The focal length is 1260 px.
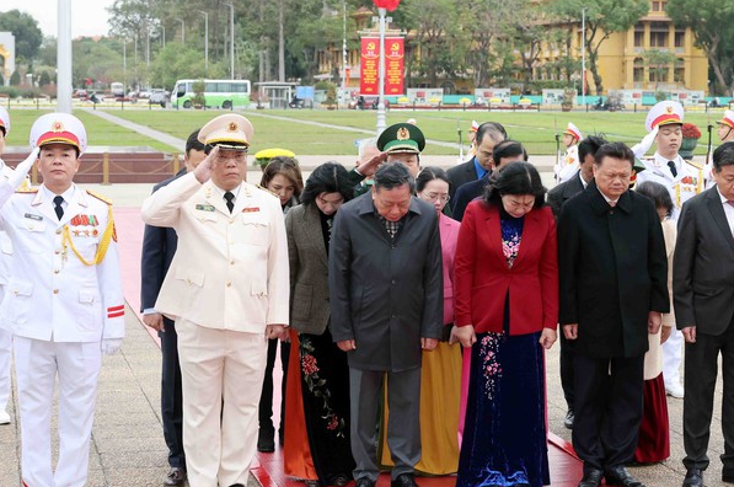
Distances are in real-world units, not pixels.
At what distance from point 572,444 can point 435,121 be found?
53.9m

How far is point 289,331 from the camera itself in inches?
250

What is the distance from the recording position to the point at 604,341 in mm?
6103

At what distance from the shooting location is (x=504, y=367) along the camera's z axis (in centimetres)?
610

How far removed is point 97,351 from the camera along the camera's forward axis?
570 cm

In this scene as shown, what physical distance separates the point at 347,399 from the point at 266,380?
71 centimetres

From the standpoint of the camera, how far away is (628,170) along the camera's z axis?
6.05m

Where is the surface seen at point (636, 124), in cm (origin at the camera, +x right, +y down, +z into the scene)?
(1188, -523, 5513)

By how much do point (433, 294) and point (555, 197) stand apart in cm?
166

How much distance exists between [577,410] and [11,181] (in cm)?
291

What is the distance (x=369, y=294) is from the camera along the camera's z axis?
5963 mm

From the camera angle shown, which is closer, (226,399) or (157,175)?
(226,399)

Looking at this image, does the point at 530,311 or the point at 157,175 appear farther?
the point at 157,175

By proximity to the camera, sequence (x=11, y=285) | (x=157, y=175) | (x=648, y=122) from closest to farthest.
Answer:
(x=11, y=285) < (x=648, y=122) < (x=157, y=175)

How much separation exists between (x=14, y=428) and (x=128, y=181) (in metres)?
19.7

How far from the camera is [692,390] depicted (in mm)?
6363

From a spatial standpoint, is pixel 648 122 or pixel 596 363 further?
pixel 648 122

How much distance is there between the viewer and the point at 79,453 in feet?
18.5

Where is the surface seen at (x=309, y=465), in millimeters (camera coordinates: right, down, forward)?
(-287, 1107, 6364)

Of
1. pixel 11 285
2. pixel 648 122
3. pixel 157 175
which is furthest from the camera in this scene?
pixel 157 175

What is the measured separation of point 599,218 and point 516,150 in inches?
38.9

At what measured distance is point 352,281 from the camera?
19.8 ft

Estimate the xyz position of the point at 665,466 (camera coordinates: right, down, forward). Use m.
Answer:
(1.57, 1.17, 6.62)
